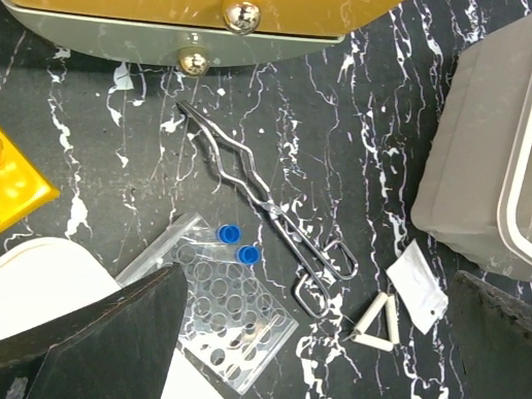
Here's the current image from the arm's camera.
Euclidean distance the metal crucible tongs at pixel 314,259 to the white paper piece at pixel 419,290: 0.147 m
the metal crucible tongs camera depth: 0.440 m
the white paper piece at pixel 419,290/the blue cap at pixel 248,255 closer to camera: the blue cap
